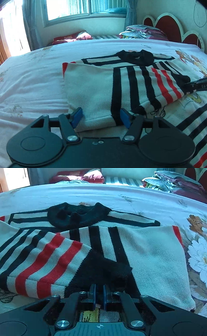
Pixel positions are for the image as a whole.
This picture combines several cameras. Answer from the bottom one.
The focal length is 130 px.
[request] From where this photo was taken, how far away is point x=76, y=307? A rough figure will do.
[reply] approx. 0.07 m
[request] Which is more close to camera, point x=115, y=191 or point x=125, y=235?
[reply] point x=125, y=235
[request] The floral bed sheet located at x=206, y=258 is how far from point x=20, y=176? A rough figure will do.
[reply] approx. 4.21 m
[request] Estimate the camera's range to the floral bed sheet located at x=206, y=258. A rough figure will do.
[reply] approx. 0.22 m
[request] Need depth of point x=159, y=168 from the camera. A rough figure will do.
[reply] approx. 1.38 m
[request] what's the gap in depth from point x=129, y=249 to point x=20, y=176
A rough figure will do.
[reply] approx. 2.37 m
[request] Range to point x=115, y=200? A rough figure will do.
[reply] approx. 0.36 m
